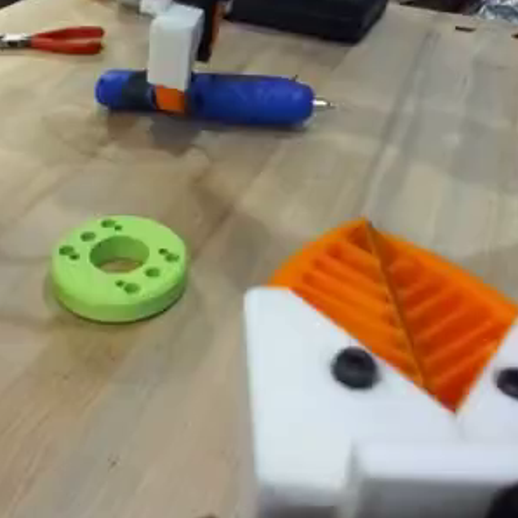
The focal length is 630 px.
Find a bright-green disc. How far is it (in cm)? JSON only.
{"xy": [120, 258], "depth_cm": 42.8}
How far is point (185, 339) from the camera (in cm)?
37.9
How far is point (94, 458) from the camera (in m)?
0.313
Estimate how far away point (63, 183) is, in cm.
51.0
